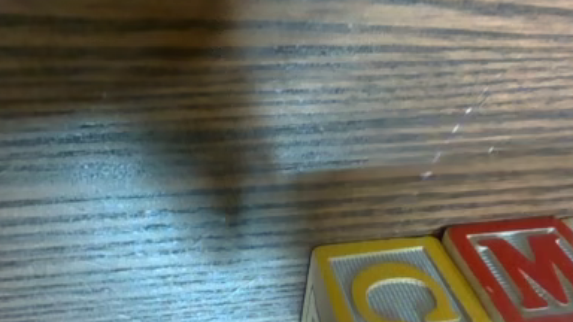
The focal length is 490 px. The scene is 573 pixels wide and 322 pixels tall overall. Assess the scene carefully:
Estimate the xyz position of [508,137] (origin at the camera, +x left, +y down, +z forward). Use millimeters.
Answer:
(-44, -5, 99)

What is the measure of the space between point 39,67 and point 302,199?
0.169 ft

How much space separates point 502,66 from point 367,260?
0.150ft

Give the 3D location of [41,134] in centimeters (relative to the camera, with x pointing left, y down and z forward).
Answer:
(4.0, -0.4, 7.7)

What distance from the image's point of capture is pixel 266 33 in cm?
7.6

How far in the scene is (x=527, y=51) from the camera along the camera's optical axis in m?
0.09

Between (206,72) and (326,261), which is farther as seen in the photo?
(326,261)

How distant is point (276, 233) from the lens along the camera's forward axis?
0.330 feet

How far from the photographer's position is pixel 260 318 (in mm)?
116

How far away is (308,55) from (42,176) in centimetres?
4.9

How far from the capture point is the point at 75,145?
0.08m

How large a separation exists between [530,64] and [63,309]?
105 mm

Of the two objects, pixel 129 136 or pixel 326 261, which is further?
pixel 326 261

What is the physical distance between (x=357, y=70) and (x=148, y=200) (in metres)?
0.04

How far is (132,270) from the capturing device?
0.323ft

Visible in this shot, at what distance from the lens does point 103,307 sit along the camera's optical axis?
0.10m

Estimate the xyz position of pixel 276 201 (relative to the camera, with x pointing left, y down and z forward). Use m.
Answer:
(0.002, 0.008, 0.096)

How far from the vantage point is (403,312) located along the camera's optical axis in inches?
3.61

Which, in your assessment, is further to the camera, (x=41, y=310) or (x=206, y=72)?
(x=41, y=310)

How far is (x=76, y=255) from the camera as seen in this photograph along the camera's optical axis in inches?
3.67
